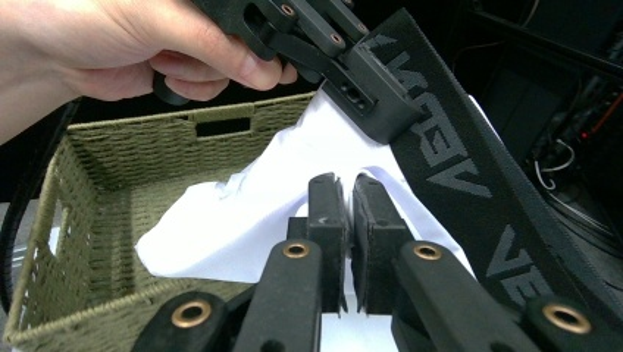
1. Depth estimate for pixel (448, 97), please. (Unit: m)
0.123
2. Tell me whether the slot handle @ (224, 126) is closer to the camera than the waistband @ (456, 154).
No.
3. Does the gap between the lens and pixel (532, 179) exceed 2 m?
No.
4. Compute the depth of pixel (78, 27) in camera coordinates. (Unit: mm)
130
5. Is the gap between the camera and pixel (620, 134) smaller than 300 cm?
Yes.
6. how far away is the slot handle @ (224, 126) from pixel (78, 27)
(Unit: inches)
14.1
